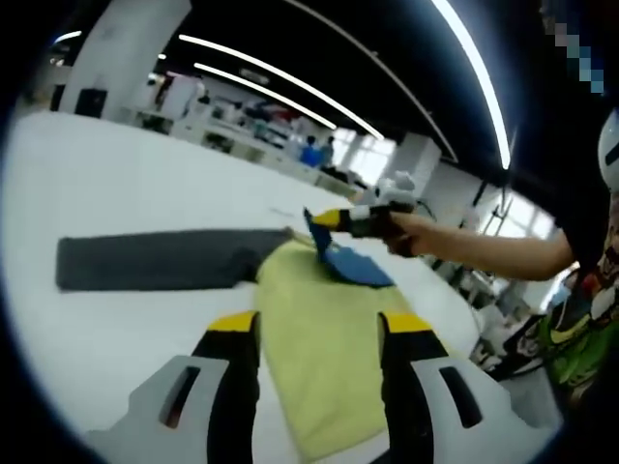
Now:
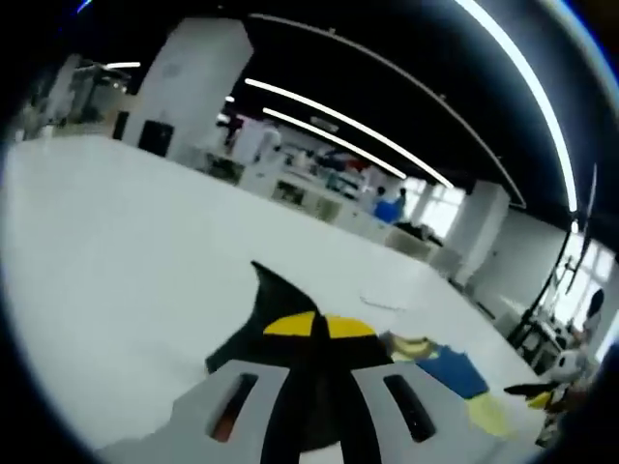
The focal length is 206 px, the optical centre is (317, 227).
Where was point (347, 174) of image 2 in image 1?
[276, 125]
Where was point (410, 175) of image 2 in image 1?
[340, 126]
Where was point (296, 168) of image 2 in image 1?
[225, 121]
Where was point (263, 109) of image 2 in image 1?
[194, 64]
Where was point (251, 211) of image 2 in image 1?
[178, 151]
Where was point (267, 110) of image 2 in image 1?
[198, 65]
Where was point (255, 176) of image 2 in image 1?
[184, 129]
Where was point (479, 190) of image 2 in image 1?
[409, 142]
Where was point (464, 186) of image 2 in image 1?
[395, 137]
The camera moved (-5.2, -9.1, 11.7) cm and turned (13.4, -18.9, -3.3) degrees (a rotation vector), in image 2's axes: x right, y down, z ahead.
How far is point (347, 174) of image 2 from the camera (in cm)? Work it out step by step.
Match in image 1: (276, 125)
Lens distortion: too large to triangulate
Depth by eye ≈ 595.7 cm
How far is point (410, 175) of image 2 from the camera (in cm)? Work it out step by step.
Match in image 1: (340, 126)
Lens distortion: too large to triangulate
Depth by eye ≈ 606.5 cm
